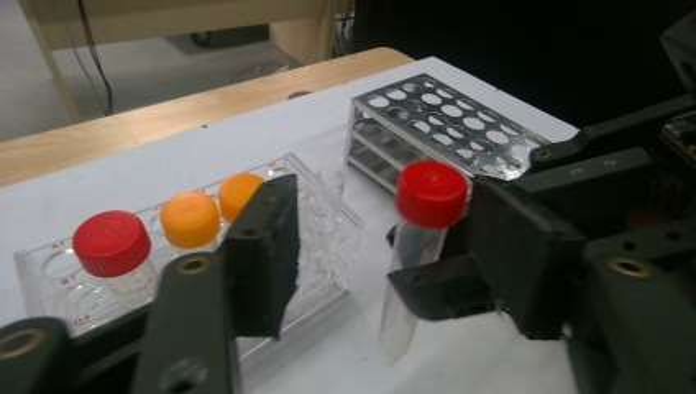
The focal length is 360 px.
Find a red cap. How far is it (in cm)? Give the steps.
Position in the image: (112, 245)
Endpoints: (97, 214), (125, 271)
Span in pixels = sqrt((125 - 97)^2 + (271 - 214)^2) = 64 px
True span ≈ 2.2 cm
Distance from the camera = focal length * true span / span in pixels = 360 * 2.2 / 64 = 12.4 cm
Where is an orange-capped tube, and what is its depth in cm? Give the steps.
Position in the image: (240, 184)
Endpoints: (221, 210), (248, 174)
Span in pixels = sqrt((248 - 221)^2 + (210 - 174)^2) = 45 px
True span ≈ 1.8 cm
Distance from the camera = focal length * true span / span in pixels = 360 * 1.8 / 45 = 14.4 cm
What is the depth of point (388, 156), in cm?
30.9
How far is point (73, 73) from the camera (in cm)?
170.3
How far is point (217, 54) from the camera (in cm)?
206.3
